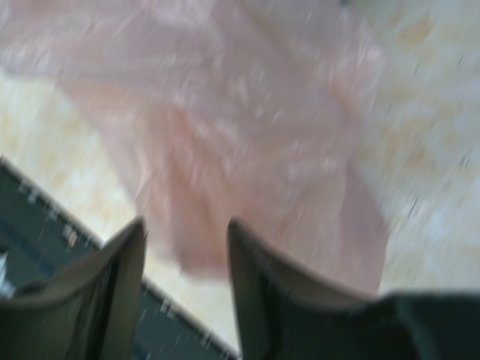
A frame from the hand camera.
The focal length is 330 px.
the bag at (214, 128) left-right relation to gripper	right
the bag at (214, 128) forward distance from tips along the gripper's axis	5 centimeters
